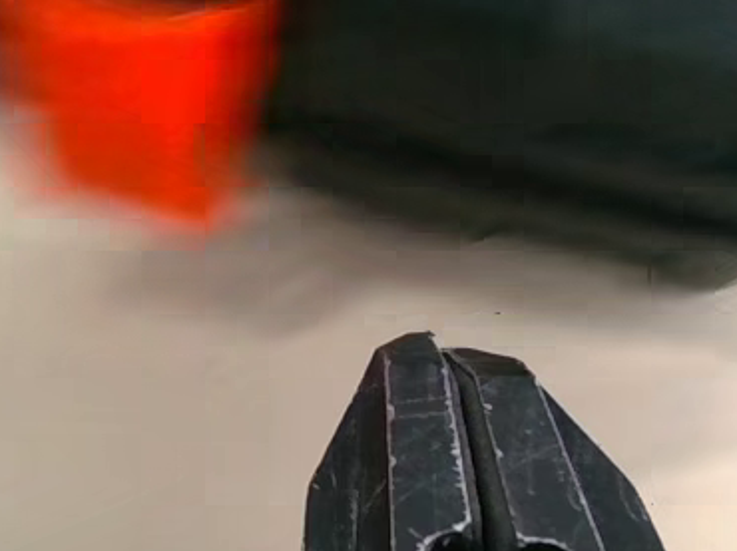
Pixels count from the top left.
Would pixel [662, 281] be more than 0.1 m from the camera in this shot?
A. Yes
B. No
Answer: A.
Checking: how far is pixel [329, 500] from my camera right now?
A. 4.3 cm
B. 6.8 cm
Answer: B.
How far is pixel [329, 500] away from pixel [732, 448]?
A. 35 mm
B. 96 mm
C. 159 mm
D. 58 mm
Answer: B.
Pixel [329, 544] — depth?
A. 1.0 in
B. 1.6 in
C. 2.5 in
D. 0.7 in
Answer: C.
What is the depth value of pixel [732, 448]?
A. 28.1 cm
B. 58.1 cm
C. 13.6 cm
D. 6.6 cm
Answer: C.
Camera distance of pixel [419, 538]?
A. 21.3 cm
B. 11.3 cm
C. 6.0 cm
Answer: C.
